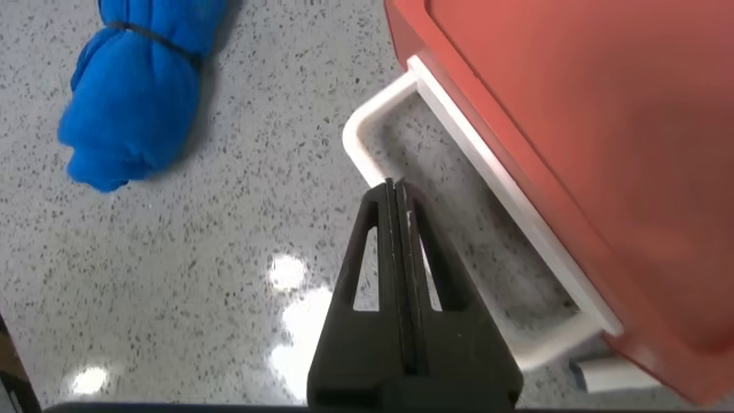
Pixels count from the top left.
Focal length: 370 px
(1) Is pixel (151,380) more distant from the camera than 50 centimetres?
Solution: No
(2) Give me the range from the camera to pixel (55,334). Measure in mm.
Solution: Around 266 millimetres.
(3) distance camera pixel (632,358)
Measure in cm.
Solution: Around 16.5 centimetres.
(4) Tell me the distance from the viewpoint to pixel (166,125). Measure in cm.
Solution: 22.4 centimetres, roughly.
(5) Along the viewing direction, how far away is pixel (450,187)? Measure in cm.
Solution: It's about 22.1 centimetres away.
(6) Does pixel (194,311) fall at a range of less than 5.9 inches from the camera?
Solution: No
